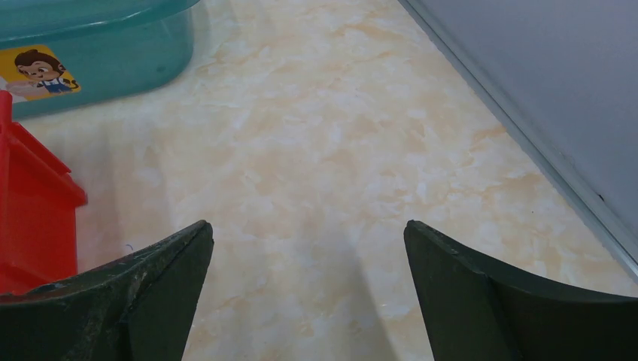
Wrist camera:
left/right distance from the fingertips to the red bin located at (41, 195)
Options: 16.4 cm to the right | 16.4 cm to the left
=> 16.4 cm to the left
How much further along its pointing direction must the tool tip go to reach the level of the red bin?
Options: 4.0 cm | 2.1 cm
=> 4.0 cm
